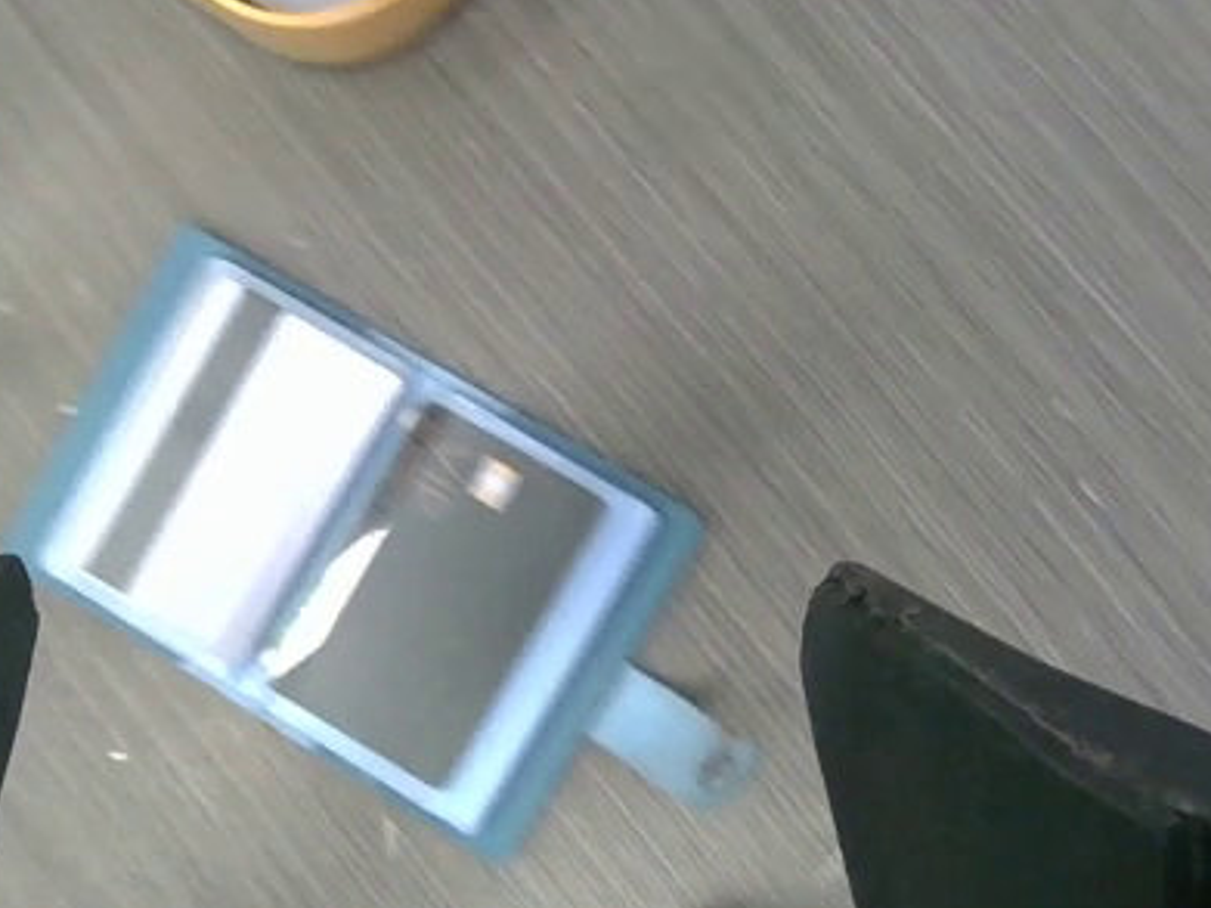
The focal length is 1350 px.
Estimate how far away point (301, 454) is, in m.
0.345
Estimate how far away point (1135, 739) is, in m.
0.092
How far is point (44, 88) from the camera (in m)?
0.372
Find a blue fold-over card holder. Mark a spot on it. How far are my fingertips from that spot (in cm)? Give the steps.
Where the fingertips would meet: at (405, 589), depth: about 14.9 cm
Blue fold-over card holder: at (354, 540), depth: about 34.4 cm
Forward = object depth - fingertip depth = 34.4 - 14.9 = 19.5 cm
Right of the fingertips: about -1.7 cm
Down from the fingertips: about 1.1 cm
Total distance = sqrt(forward^2 + right^2 + down^2) = sqrt(19.5^2 + (-1.7)^2 + 1.1^2) = 19.6 cm
